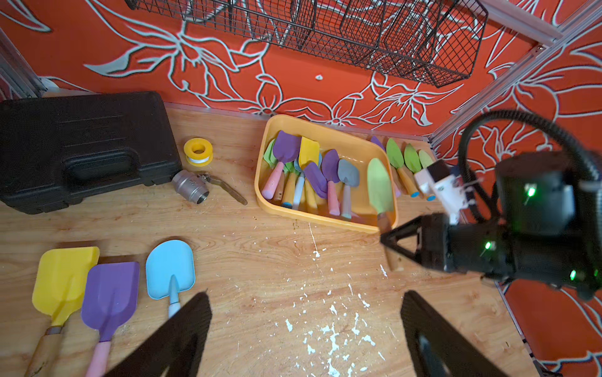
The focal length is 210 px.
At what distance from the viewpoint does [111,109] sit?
40.4 cm

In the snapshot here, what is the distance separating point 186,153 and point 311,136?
0.30 meters

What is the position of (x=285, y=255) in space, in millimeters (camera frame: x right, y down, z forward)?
(-42, 147, 455)

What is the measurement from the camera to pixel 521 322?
0.62 m

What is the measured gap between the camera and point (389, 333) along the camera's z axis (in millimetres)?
452

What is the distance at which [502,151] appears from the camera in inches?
26.95

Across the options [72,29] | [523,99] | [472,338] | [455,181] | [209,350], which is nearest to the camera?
[455,181]

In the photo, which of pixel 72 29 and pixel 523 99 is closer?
pixel 72 29

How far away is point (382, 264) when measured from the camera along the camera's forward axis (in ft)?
1.72

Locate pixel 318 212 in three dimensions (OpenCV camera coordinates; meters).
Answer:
(0.035, 0.068, 0.514)

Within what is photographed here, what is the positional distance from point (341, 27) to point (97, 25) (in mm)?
469

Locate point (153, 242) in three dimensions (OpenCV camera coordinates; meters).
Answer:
(-0.279, 0.103, 0.389)

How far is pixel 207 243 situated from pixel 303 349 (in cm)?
25.8

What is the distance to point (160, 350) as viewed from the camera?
0.215 ft

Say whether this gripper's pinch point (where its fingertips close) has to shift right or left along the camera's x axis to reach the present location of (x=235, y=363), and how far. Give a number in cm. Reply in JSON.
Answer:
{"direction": "left", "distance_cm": 11.5}

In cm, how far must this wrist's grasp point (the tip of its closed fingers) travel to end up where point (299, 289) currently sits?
37.2

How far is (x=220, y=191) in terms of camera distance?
47.1 centimetres

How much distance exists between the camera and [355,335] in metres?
0.43

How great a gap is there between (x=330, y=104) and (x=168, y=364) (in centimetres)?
65.4

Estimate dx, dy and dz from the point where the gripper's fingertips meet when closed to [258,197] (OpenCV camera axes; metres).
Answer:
(-0.093, -0.021, 0.330)

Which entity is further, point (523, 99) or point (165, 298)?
point (523, 99)

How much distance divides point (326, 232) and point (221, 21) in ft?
1.55

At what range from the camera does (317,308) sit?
0.43m

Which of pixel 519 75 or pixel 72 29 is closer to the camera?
pixel 72 29

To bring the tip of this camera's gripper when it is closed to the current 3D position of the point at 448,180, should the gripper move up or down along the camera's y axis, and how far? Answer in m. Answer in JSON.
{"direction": "up", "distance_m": 0.053}

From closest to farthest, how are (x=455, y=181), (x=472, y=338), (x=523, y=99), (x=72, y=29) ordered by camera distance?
(x=455, y=181) < (x=72, y=29) < (x=472, y=338) < (x=523, y=99)

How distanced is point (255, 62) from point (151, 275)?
460 mm
